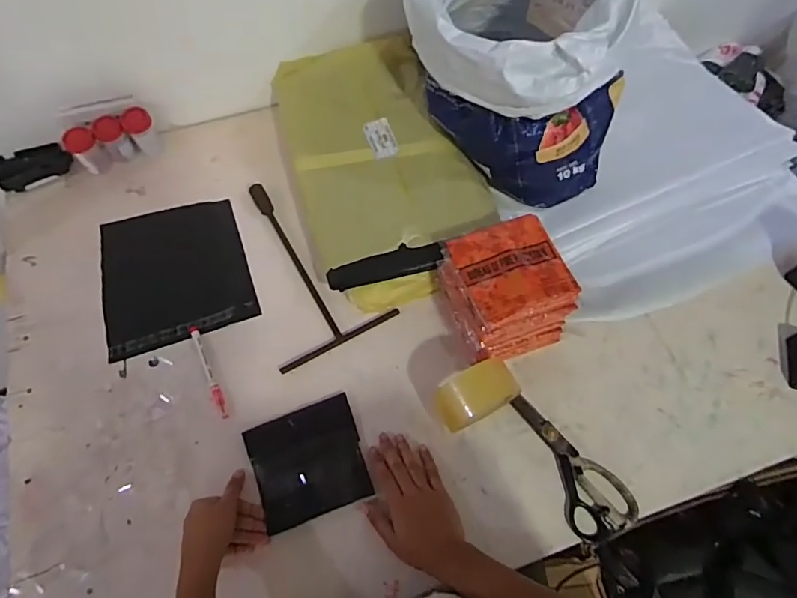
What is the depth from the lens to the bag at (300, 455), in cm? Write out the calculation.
Edge pixels: (255, 478), (360, 439)
True size parallel to the image plane ≈ 13.8 cm
Size in pixels = √((360 − 255)² + (478 − 439)²) = 112 px
Focal length ≈ 500 px
Depth = focal length × true size ÷ size in pixels = 500 × 13.8 ÷ 112 = 61.6 cm
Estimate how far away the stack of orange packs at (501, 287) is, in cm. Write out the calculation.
Edge pixels: (488, 226), (533, 350)
True size parallel to the image plane ≈ 17.4 cm
Size in pixels = √((533 − 488)² + (350 − 226)²) = 132 px
Depth = focal length × true size ÷ size in pixels = 500 × 17.4 ÷ 132 = 65.9 cm
